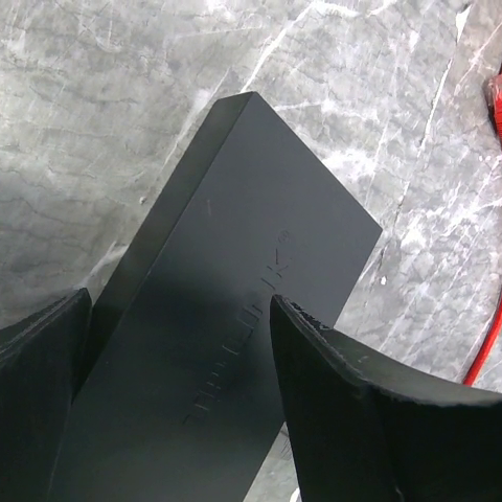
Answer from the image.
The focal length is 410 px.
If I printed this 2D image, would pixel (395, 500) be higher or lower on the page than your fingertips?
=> lower
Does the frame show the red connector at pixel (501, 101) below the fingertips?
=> no
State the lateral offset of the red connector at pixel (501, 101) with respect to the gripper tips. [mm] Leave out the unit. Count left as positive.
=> -208
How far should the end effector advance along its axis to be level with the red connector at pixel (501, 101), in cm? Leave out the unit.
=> 17.0
